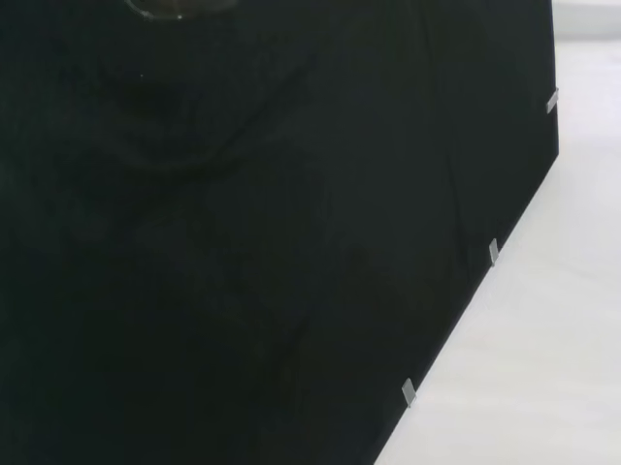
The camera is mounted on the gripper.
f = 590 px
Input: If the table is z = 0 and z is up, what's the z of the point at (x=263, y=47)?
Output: Approximately 0.0 cm
